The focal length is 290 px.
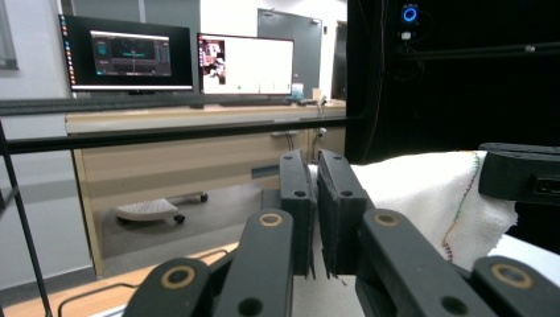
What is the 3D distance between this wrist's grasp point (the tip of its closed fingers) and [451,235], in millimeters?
110

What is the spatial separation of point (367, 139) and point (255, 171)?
650mm

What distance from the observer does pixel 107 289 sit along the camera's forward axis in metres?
0.402

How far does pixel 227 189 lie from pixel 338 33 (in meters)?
5.055

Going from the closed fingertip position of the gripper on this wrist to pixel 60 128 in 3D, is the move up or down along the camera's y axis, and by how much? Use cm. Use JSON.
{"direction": "up", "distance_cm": 12.2}

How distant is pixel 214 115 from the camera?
140.1 cm

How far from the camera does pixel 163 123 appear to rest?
1274 millimetres

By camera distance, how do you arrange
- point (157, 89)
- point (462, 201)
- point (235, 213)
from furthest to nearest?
point (235, 213), point (157, 89), point (462, 201)

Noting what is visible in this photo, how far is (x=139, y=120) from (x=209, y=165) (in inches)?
16.20

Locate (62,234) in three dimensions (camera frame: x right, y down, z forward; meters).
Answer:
(-0.908, 0.316, 1.185)

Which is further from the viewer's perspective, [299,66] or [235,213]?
[299,66]

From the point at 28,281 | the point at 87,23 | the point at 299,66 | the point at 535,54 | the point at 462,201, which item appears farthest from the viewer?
the point at 299,66

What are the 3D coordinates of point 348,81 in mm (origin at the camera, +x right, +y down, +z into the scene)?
(358, -411, 1519)

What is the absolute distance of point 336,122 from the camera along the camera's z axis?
144.1 cm

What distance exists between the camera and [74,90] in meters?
1.432

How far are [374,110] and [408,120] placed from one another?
228 millimetres

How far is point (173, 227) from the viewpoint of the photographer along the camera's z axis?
5.761 feet

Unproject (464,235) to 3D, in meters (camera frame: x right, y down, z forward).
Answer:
(0.105, 0.044, 0.163)

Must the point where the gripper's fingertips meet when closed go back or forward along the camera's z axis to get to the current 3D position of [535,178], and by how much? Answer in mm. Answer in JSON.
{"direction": "forward", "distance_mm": 25}

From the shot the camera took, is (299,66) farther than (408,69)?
Yes

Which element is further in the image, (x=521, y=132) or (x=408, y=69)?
(x=408, y=69)

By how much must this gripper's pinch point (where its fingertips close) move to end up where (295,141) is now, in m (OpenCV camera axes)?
(0.079, -0.108, 1.612)

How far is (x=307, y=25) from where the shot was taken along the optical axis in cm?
559.1

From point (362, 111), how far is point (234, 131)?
0.761 metres

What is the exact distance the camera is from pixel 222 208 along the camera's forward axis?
2.050m

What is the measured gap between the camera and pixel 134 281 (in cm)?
41.8

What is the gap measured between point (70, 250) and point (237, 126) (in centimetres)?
89.0
